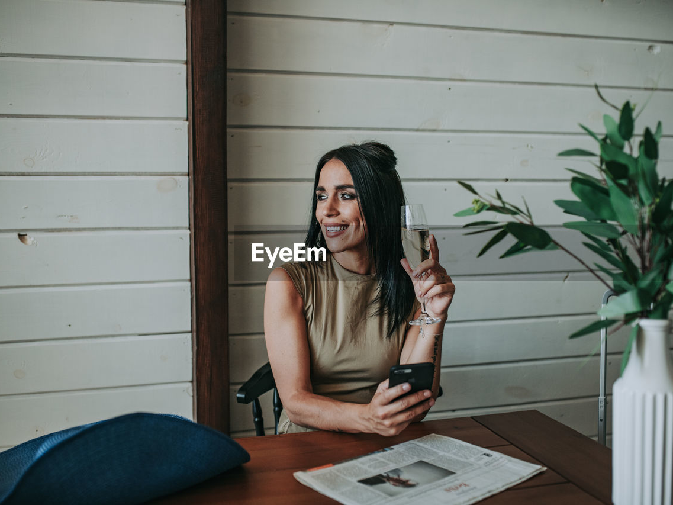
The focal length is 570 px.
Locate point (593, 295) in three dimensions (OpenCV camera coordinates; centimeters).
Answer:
(103, 17, 225)

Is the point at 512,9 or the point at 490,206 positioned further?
the point at 512,9

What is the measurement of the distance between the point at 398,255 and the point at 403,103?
0.59 m

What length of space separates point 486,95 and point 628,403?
1498mm

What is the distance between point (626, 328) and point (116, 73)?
2130mm

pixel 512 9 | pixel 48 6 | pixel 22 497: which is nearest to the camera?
pixel 22 497

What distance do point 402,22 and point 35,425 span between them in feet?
5.87

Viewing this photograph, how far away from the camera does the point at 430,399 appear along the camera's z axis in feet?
3.92

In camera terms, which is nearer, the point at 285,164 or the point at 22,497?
the point at 22,497

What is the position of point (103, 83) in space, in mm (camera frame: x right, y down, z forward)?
(-715, -521, 1755)

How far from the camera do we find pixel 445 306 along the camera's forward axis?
1.43 metres

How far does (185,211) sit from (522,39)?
53.9 inches

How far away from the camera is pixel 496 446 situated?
1157 mm

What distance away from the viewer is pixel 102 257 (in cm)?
179

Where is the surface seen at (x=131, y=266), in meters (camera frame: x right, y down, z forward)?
(-0.65, 0.04, 1.81)

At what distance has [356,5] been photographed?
75.6 inches

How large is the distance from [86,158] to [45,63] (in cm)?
30

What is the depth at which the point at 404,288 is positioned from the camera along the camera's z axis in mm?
1690

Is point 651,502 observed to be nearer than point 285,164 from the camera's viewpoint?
Yes

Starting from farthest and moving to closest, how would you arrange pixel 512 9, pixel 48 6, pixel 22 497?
1. pixel 512 9
2. pixel 48 6
3. pixel 22 497

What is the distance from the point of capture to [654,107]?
2.25m

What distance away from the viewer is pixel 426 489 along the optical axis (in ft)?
3.07

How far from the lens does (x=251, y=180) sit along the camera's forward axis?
74.4 inches
